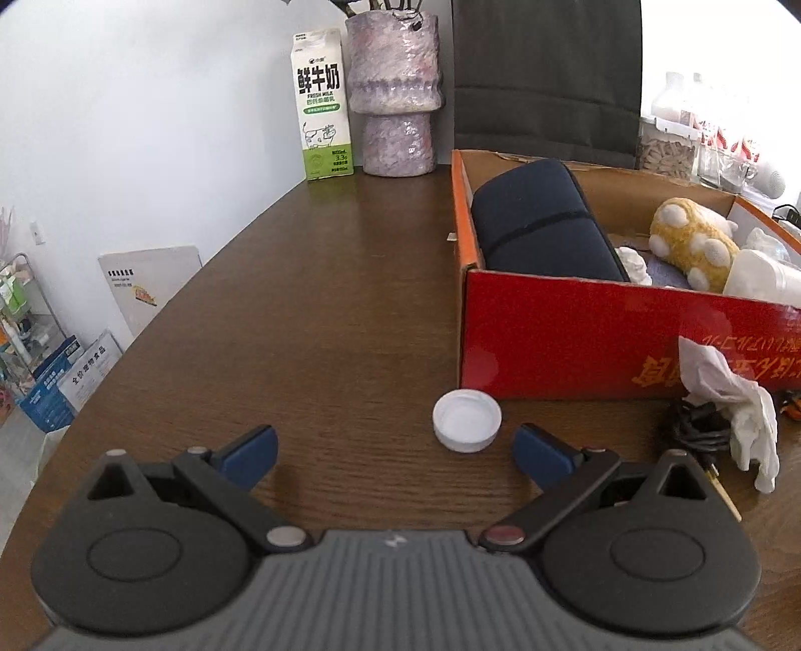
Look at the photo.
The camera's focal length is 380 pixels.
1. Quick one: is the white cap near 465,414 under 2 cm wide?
no
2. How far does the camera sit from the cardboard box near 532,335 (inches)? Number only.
5.7
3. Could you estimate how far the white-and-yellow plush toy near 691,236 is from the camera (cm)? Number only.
22.4
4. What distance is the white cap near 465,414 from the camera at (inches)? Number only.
6.3
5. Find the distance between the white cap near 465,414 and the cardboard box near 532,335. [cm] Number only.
4.5
